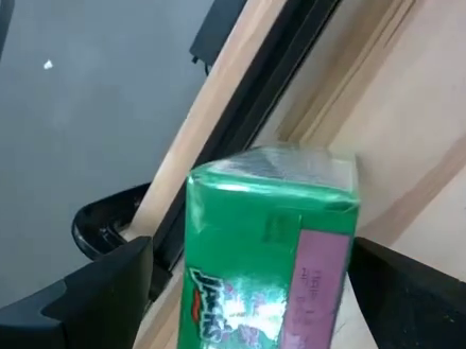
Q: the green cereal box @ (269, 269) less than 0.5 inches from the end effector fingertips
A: no
